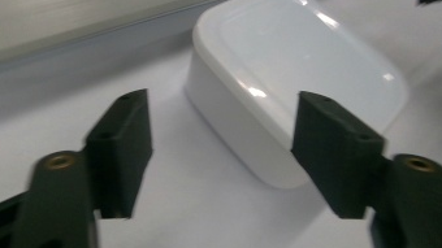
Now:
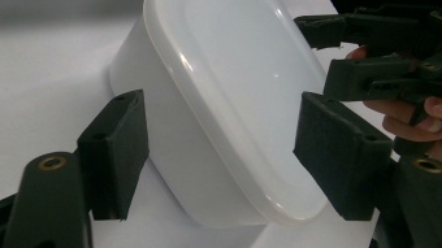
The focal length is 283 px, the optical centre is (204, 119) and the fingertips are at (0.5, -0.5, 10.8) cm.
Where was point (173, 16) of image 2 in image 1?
[214, 36]
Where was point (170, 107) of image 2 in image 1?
[228, 102]
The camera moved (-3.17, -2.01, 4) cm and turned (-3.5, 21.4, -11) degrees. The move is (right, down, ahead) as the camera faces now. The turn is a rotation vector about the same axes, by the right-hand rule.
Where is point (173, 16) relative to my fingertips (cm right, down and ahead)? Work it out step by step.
Same point in image 1: (214, 36)
Lens distortion: small
Without the rotation = (214, 36) rotated by (3.5, -21.4, 11) degrees = (123, 5)
Shift in x = 123 - 173 = -50 px
Pixels from centre = 123 - 204 = -81 px
Depth = (focal length * move right - pixels from centre * move ahead) / shift = (283 * (-3.17) - (-81) * 4) / (-50) = (-897.11 - (-324)) / (-50) = -573.11 / (-50) = 11.5 cm
Right of the camera = (x - centre x) * depth / focal length = (173 - 204) * 11.5 / 283 = -1.3 cm
Down from the camera = (y - centre y) * depth / focal length = (16 - 119) * 11.5 / 283 = -4.2 cm
Offset = (right, down, depth) - fingertips = (-1.3, -4.2, 11.5) - (0.5, -0.5, 10.8) = (-1.8, -3.7, 0.7) cm
Would the fingertips close on that exact spot? no
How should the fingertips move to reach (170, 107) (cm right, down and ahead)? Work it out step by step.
Same point in image 1: (228, 102)
Lens distortion: small
Without the rotation = (228, 102) rotated by (3.5, -21.4, 11) degrees = (125, 78)
Shift in x = 125 - 170 = -45 px
Pixels from centre = 125 - 204 = -79 px
Depth = (focal length * move right - pixels from centre * move ahead) / shift = (283 * (-3.17) - (-79) * 4) / (-45) = (-897.11 - (-316)) / (-45) = -581.11 / (-45) = 12.9 cm
Right of the camera = (x - centre x) * depth / focal length = (170 - 204) * 12.9 / 283 = -1.5 cm
Down from the camera = (y - centre y) * depth / focal length = (107 - 119) * 12.9 / 283 = -0.5 cm
Offset = (right, down, depth) - fingertips = (-1.5, -0.5, 12.9) - (0.5, -0.5, 10.8) = (-2.0, 0.0, 2.1) cm
Would the fingertips close on that exact spot? no
